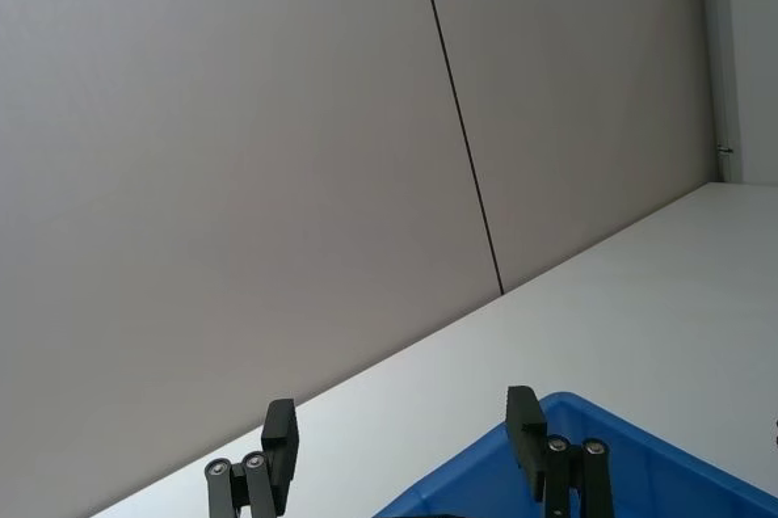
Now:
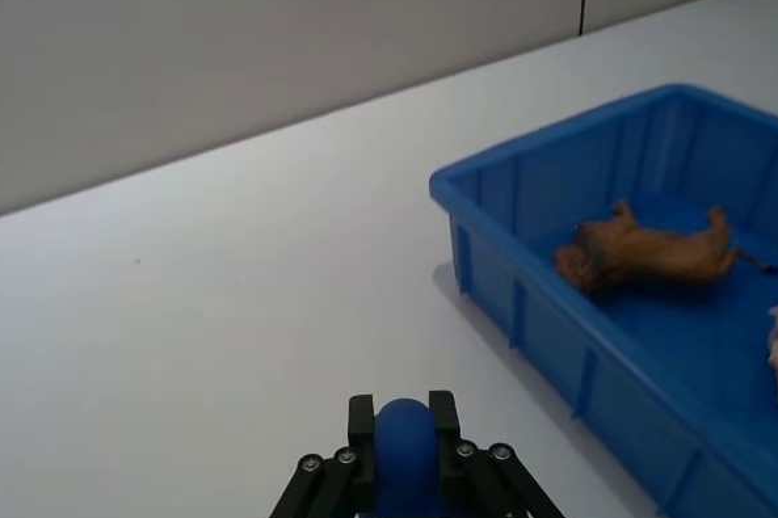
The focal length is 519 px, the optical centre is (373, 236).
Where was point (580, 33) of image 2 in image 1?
[501, 292]
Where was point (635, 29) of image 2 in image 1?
[549, 278]
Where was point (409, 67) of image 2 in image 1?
[353, 354]
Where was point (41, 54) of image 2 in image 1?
[11, 426]
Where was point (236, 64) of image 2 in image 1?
[192, 391]
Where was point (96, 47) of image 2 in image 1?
[62, 408]
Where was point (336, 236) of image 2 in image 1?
out of view
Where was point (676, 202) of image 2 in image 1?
hidden
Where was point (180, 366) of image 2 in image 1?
out of view
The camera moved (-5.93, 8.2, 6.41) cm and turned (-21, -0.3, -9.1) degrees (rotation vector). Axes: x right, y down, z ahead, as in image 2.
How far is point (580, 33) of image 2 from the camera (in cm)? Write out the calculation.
In image 1: (501, 292)
Lens distortion: small
Corrected for the turn = (501, 292) rotated by (21, 0.3, 9.1) degrees = (511, 120)
Shift in y = 120 - 33 = 87 px
Pixels from centre = 120 - 236 = -116 px
Depth = (focal length · move down - pixels from centre · move ahead) / shift = (519 · 8.2 - (-116) · 6.41) / 87 = (4255.8 - (-743.56)) / 87 = 4999.36 / 87 = 57.5 cm
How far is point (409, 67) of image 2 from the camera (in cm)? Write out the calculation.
In image 1: (353, 354)
Lens distortion: small
Corrected for the turn = (353, 354) rotated by (21, 0.3, 9.1) degrees = (353, 158)
Shift in y = 158 - 67 = 91 px
Pixels from centre = 158 - 236 = -78 px
Depth = (focal length · move down - pixels from centre · move ahead) / shift = (519 · 8.2 - (-78) · 6.41) / 91 = (4255.8 - (-499.98)) / 91 = 4755.78 / 91 = 52.3 cm
